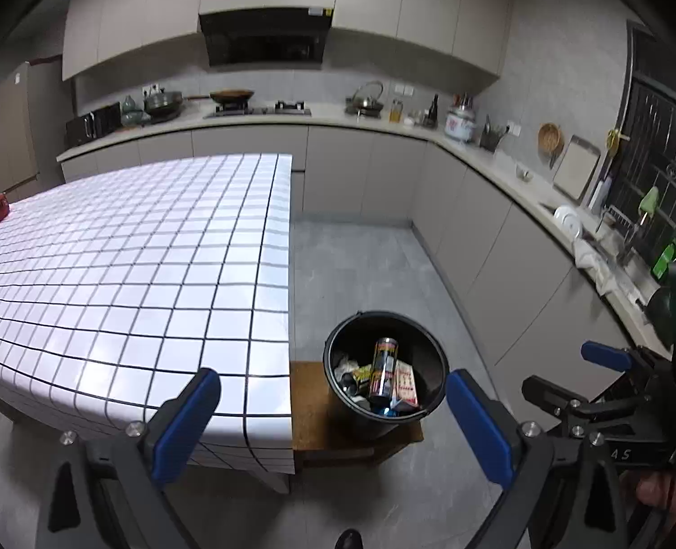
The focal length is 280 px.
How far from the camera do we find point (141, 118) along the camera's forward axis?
1.528m

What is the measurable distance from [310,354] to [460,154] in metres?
1.410

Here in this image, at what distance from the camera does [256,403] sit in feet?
0.665

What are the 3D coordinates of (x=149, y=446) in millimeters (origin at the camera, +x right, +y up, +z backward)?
(-52, -47, -52)

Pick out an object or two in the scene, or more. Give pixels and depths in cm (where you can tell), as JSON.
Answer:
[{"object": "low wooden stool", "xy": [308, 404], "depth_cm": 63.1}, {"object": "tall printed can", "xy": [383, 366], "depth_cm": 54.3}, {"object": "white tiled island", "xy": [136, 265], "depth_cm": 30.4}, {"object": "red-and-white carton", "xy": [404, 383], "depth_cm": 55.1}, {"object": "black round bin", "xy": [338, 347]}]

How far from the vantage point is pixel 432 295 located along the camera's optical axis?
1656mm

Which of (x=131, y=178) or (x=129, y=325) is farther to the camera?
(x=131, y=178)

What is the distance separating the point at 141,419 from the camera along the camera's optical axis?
0.165 meters

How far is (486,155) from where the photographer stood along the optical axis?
1.585 meters

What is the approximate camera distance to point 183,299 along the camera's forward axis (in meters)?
0.274

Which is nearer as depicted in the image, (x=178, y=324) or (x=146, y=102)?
(x=178, y=324)

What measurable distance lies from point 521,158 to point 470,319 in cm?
122.6

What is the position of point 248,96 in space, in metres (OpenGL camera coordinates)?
(-0.626, 1.292, -1.609)

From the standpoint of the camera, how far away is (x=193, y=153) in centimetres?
154.6

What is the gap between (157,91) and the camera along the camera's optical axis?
154.2cm

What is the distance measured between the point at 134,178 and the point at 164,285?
48.2 cm

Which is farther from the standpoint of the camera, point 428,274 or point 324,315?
point 428,274

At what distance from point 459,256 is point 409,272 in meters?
0.377
